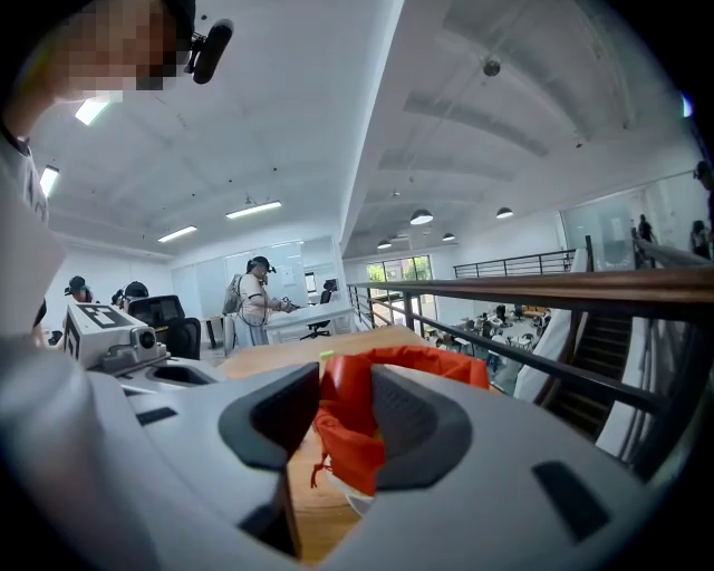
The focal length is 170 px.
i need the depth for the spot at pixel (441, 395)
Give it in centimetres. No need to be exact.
6

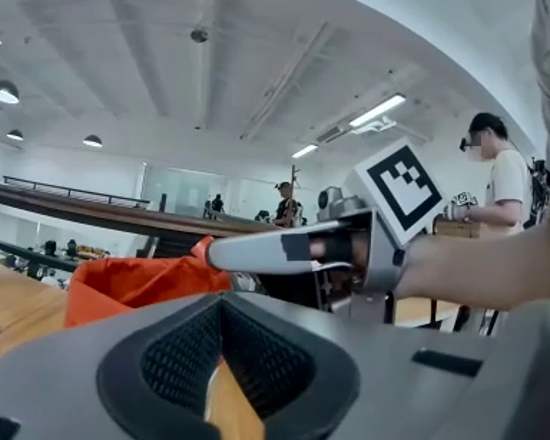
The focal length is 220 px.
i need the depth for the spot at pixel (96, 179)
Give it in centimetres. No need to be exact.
395

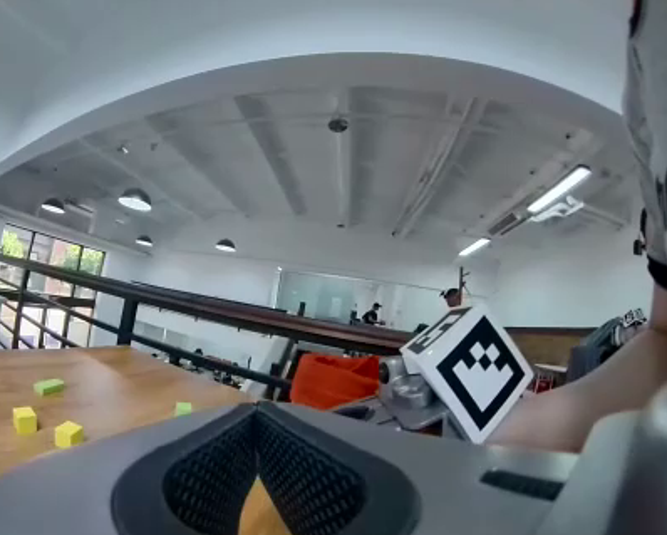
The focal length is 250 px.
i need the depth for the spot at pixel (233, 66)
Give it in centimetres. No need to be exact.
102

